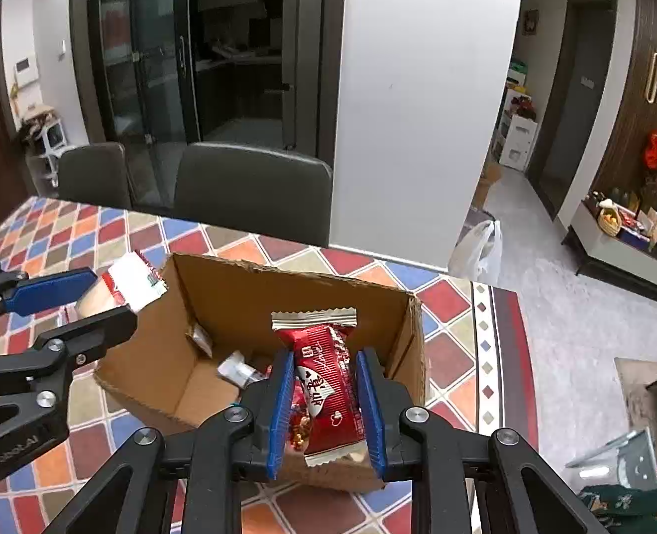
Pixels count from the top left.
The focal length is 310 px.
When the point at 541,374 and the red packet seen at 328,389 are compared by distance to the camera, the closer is the red packet seen at 328,389.
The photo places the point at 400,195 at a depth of 1243 mm.
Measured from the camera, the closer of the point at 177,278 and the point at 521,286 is the point at 177,278.
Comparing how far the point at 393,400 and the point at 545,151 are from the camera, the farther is the point at 545,151.
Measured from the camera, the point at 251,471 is 59 mm away.
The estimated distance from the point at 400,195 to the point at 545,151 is 2386 mm.
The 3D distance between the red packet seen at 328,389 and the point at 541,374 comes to 1461 mm.
